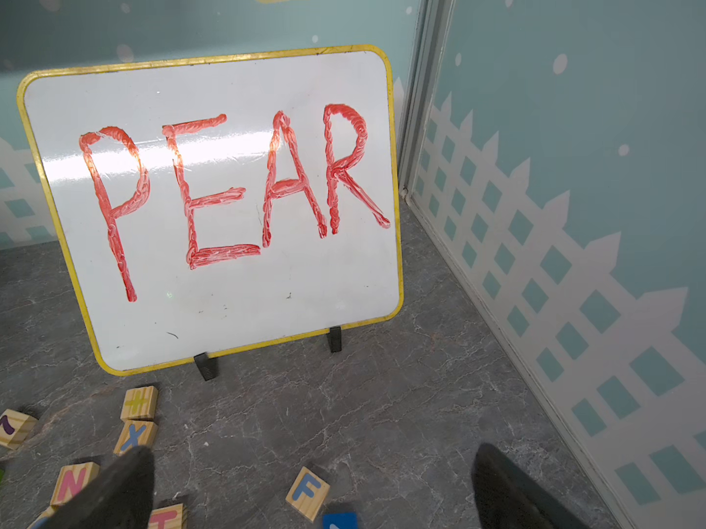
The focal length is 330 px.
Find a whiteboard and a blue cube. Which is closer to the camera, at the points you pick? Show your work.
Whiteboard: at (189, 280), depth: about 35.4 cm
Blue cube: at (339, 524), depth: about 28.1 cm
Comparison: 28.1 < 35.4
Closer: blue cube
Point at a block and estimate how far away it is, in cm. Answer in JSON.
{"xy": [306, 496], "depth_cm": 29.6}
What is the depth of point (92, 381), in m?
0.387
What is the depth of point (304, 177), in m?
0.354
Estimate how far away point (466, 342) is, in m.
0.409
